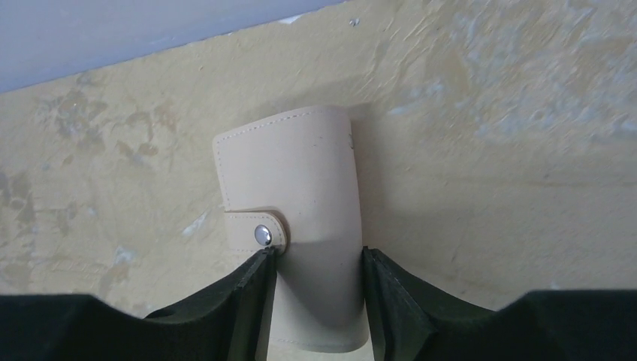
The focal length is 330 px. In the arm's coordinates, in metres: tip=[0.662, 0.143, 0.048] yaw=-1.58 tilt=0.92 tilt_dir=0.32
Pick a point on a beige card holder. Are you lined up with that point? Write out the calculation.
Beige card holder: at (284, 157)
Where the gripper would land if lowered straight down: (320, 242)
Error right in the picture ≈ -0.012 m
Error up in the picture ≈ 0.038 m
Picture right, in the arm's axes = (cos(yaw), sin(yaw)) = (cos(-1.58), sin(-1.58)) = (-0.009, -1.000)
Picture up, in the arm's axes = (-sin(yaw), cos(yaw)) = (1.000, -0.009)
Move = error right × picture right + error up × picture up = -0.012 × (-0.009, -1.000) + 0.038 × (1.000, -0.009) = (0.038, 0.012) m
Target = tip + move = (0.662, 0.143) + (0.038, 0.012) = (0.700, 0.155) m
Length of the move = √(0.038² + 0.012²) = 0.040 m
Lined up (within 0.02 m)? 0.040 ≥ 0.02, so no
